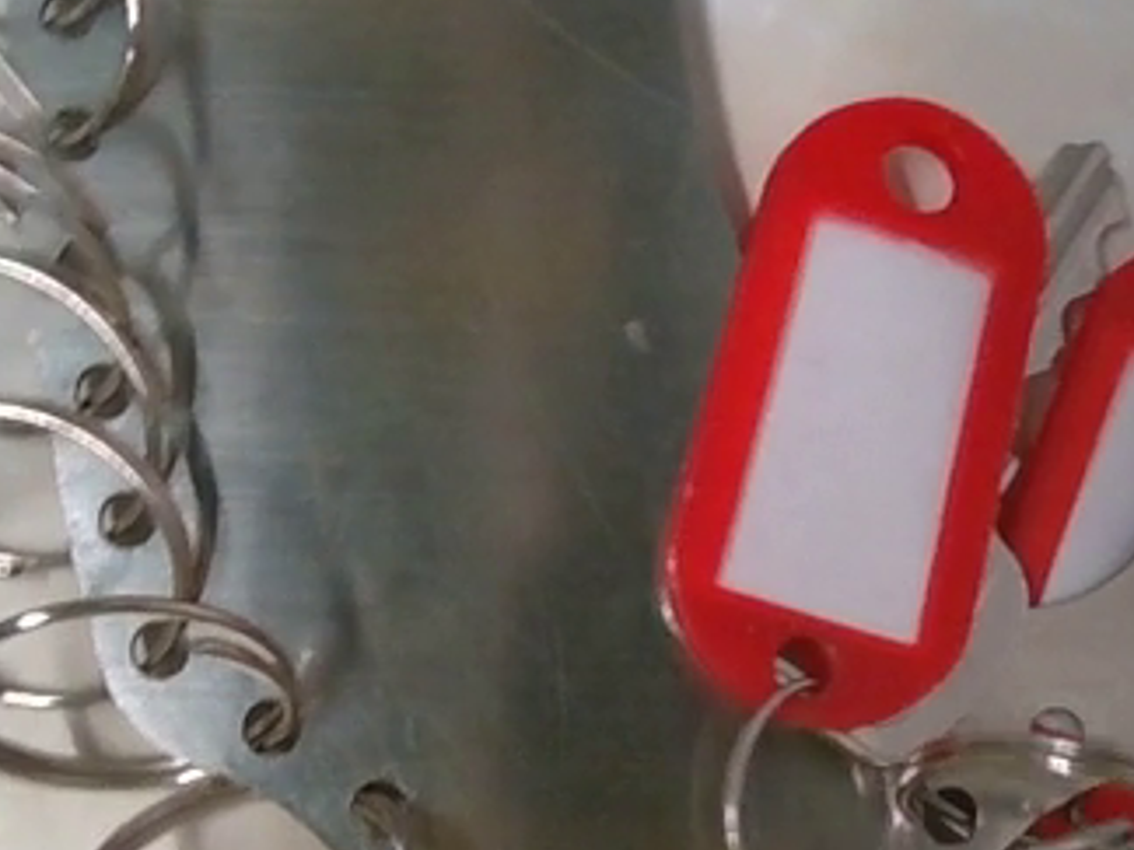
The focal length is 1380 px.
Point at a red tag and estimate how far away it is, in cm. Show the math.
Pixel: (859, 414)
Endpoints: (798, 662), (941, 110)
Span in pixels = √((941 - 798)² + (662 - 110)²) = 570 px
True span ≈ 4.1 cm
Depth = focal length × true span / span in pixels = 1380 × 4.1 / 570 = 9.9 cm
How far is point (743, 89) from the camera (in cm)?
10.9
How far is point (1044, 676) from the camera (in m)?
0.105
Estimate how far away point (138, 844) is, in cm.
10.0
